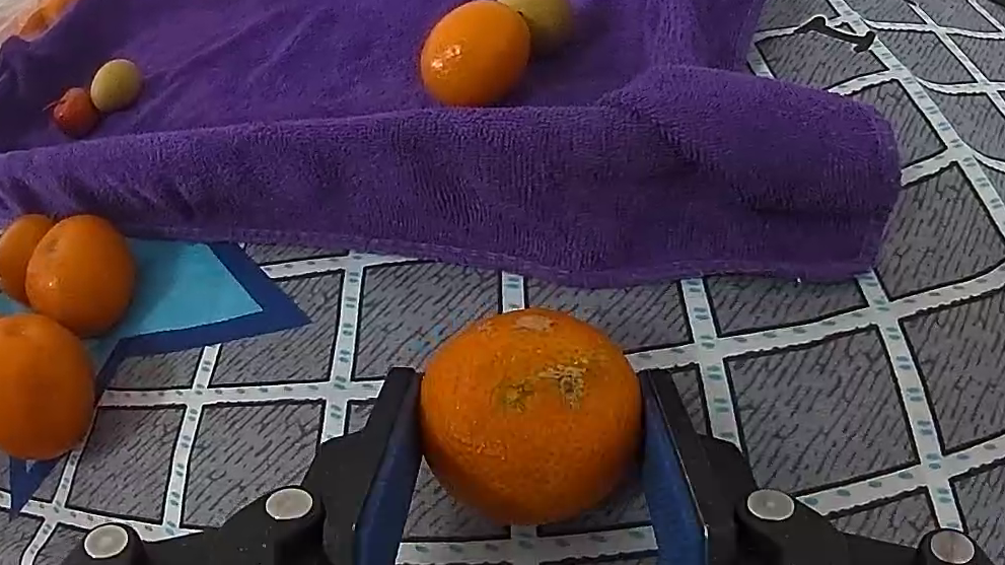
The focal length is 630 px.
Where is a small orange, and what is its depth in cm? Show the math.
Location: (475, 56)
Edges: (421, 53), (529, 53)
Apparent size = 529 - 421 = 108 px
Real size ~ 3.3 cm
Distance from the camera = focal length * real size / apparent size = 630 * 3.3 / 108 = 19.2 cm
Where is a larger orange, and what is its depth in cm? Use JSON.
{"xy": [530, 399], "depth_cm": 9.9}
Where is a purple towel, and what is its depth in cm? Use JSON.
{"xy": [638, 156], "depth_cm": 13.1}
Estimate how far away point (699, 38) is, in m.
0.159
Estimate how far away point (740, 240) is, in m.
0.136
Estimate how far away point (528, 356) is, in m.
0.104
